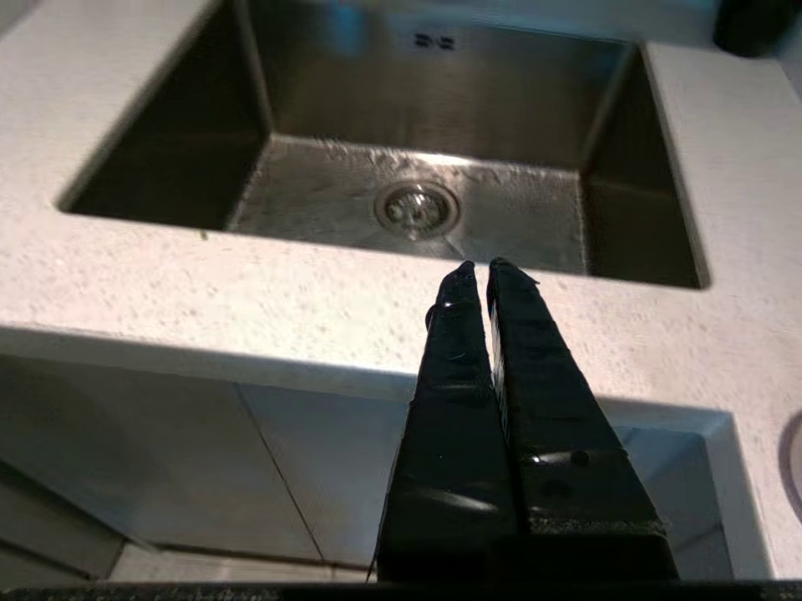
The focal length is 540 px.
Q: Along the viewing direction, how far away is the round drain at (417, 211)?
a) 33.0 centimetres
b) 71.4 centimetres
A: b
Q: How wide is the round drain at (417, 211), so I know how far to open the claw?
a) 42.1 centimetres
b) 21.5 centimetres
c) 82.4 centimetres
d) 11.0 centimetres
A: d
